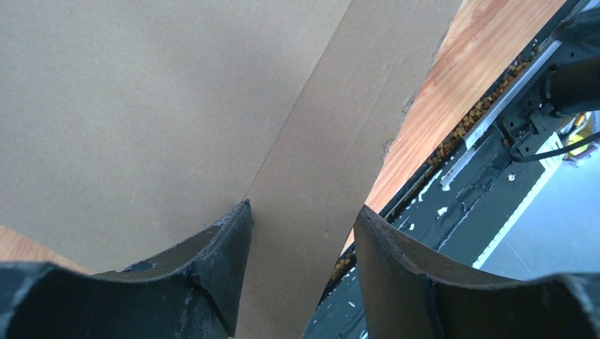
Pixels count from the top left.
1. Where along the depth axis is the cardboard located at 151,87, counting from the camera? (in millimetres) Reply in plain English.
Estimated at 201 millimeters.
2. Is the gripper pointing at the cardboard located at 151,87 tightly enough, meaning within 50 millimeters? (yes/no)
No
